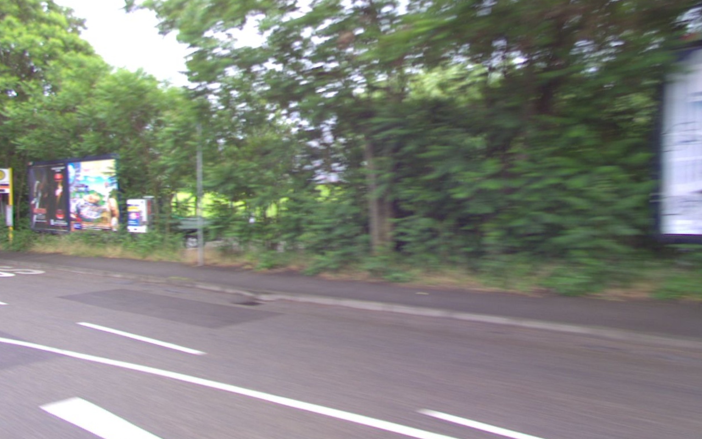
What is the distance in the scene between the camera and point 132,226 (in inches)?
678

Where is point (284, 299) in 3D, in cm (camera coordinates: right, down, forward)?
(-122, 140, 990)

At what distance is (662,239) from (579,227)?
3.61 ft

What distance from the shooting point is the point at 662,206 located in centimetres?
803

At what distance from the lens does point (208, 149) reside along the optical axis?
1439 cm

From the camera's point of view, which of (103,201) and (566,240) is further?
(103,201)

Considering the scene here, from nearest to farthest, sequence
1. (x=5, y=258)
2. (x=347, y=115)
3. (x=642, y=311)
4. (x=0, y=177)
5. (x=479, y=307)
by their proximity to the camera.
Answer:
(x=642, y=311) → (x=479, y=307) → (x=347, y=115) → (x=5, y=258) → (x=0, y=177)

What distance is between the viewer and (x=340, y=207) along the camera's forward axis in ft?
43.4

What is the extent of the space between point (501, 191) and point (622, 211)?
181 cm

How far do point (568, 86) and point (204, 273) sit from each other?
9.17 m

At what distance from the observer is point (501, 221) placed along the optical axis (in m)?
9.70

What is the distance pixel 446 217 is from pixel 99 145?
42.8 ft

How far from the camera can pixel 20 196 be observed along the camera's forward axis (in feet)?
87.5

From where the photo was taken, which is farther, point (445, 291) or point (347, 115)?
point (347, 115)

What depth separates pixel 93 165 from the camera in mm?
18815

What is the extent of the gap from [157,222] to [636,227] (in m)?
13.8

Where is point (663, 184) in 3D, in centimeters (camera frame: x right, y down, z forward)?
(445, -49, 803)

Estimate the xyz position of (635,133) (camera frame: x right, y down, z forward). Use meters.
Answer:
(4.38, -1.30, 8.64)

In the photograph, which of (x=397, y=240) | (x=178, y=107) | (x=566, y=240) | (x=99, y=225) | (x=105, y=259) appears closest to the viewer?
(x=566, y=240)

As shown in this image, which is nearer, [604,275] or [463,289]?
[604,275]

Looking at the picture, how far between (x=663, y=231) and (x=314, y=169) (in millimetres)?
7869

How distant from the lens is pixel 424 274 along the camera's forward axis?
1004 cm

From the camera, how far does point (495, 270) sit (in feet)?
30.0
